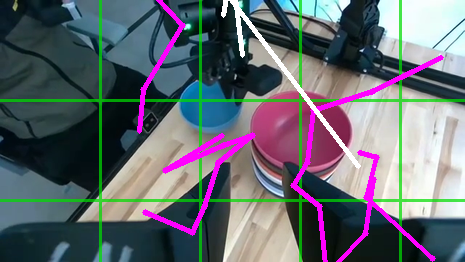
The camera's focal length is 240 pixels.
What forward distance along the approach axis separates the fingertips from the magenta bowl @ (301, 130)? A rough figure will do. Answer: 11 inches more.
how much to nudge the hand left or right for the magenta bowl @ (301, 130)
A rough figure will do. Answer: Looks like 4 inches to the right.
